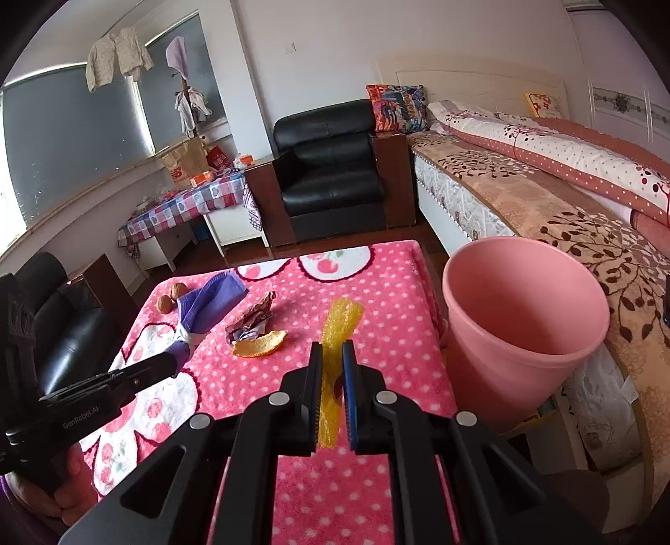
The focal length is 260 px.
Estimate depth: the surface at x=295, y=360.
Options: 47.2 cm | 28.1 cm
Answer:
28.1 cm
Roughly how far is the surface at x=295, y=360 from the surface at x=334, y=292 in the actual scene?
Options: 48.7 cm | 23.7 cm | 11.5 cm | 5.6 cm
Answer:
11.5 cm
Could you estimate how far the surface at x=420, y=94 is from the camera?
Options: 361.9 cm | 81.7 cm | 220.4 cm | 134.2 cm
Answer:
134.2 cm
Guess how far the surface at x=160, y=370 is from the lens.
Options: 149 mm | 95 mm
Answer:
149 mm
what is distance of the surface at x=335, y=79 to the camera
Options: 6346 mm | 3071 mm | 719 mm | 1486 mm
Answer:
1486 mm
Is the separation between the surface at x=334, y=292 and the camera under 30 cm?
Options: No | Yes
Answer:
No
